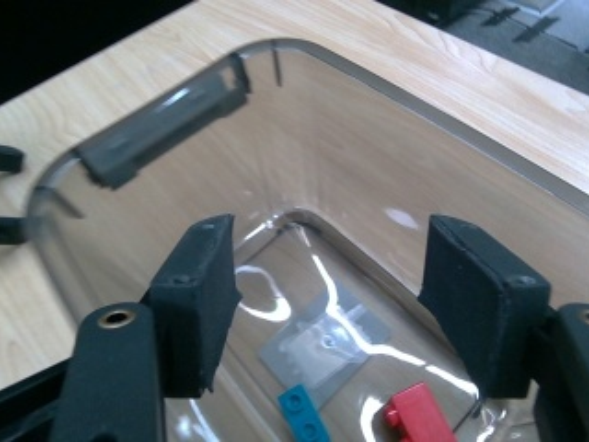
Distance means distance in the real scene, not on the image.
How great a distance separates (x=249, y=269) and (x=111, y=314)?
21.4cm

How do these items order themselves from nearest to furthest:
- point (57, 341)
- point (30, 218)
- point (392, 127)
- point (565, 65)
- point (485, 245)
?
point (485, 245)
point (30, 218)
point (392, 127)
point (57, 341)
point (565, 65)

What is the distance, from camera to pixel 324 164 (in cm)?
25.9

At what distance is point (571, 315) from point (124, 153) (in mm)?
192

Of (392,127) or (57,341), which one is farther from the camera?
(57,341)

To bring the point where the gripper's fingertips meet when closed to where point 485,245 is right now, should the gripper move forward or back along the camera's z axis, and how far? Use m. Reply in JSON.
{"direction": "back", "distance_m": 0.032}

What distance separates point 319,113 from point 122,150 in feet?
0.354

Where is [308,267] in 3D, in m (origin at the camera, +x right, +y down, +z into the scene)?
(0.010, 0.033, 0.280)

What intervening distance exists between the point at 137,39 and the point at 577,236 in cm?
47.7

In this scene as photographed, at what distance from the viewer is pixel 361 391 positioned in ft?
0.762

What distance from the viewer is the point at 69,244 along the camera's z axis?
17.0cm

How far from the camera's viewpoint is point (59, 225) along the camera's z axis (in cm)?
17.2

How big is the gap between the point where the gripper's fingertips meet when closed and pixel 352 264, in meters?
0.169

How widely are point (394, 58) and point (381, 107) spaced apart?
24.0cm

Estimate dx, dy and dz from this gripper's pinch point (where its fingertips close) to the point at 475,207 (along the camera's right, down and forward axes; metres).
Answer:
(0.074, -0.013, 0.070)

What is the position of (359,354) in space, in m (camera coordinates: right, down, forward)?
(0.040, 0.082, 0.244)

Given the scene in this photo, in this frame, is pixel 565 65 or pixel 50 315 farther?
pixel 565 65

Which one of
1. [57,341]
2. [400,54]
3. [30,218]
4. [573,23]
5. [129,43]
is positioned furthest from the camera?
[573,23]

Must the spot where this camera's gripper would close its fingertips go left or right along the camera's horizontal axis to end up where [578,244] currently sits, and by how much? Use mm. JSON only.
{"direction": "right", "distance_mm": 99}

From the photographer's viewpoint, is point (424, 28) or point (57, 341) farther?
point (424, 28)

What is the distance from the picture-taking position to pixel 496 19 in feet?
4.690

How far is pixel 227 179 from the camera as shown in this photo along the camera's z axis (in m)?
0.257

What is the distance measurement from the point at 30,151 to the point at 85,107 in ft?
0.223

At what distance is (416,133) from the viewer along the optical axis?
184 mm

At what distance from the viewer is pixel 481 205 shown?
0.588 feet

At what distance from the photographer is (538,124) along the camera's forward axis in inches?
13.10

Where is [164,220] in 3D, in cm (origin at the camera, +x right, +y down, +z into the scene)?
(-7.8, 0.0, 24.0)
